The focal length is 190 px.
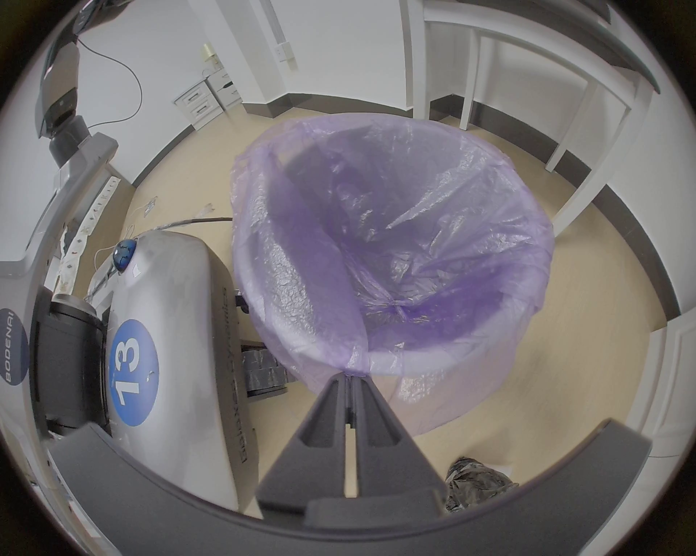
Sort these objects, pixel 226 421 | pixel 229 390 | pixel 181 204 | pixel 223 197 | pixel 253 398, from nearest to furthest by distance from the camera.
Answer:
pixel 226 421 < pixel 229 390 < pixel 253 398 < pixel 223 197 < pixel 181 204

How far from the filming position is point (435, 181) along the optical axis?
0.17 metres

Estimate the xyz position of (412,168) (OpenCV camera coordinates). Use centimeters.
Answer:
(6.6, -11.1, 16.7)

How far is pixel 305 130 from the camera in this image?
142mm

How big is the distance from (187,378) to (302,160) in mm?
207

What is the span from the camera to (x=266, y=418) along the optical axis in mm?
288

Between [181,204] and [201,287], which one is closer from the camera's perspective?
[201,287]

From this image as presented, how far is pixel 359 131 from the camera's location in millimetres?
149

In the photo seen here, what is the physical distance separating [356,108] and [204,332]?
0.81m

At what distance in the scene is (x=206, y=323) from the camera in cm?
14.0

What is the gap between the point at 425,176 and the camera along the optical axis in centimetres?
16.8

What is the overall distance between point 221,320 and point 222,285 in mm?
42

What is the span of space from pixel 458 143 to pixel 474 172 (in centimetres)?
3.1

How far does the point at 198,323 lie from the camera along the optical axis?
5.24 inches

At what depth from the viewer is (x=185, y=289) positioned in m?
0.14

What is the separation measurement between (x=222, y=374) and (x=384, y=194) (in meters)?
0.24

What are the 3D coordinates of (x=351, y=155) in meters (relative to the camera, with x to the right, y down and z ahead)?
(0.004, -0.122, 0.166)

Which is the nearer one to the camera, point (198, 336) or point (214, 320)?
point (198, 336)

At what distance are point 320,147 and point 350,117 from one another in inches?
1.63

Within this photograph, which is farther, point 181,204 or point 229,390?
point 181,204

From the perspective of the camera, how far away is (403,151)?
157 mm

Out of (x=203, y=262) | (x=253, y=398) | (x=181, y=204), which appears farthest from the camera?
(x=181, y=204)

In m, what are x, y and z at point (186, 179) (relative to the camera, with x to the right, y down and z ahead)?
(-0.924, -0.568, 0.792)
